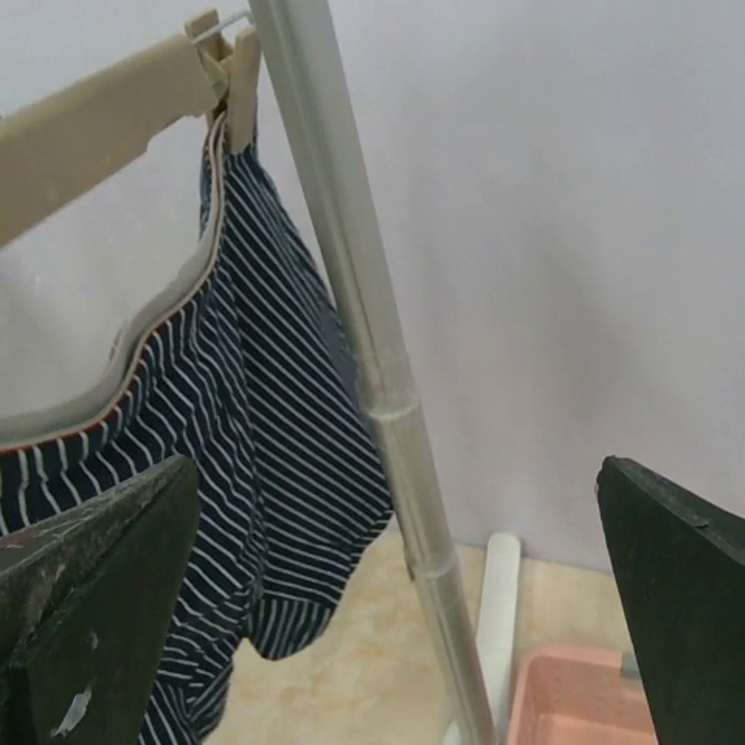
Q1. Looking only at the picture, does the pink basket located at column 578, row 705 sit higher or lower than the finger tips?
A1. Lower

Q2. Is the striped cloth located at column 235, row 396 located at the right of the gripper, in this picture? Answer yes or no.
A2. No

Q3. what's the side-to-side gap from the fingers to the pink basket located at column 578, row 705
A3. Right 11.7 cm

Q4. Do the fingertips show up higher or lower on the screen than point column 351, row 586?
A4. Higher

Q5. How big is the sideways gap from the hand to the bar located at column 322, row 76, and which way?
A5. Left 2.2 cm

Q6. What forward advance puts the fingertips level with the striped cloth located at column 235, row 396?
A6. 8.9 cm

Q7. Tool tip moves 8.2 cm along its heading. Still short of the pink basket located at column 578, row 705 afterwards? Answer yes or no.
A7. No

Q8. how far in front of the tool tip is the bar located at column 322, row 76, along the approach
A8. 9.2 cm

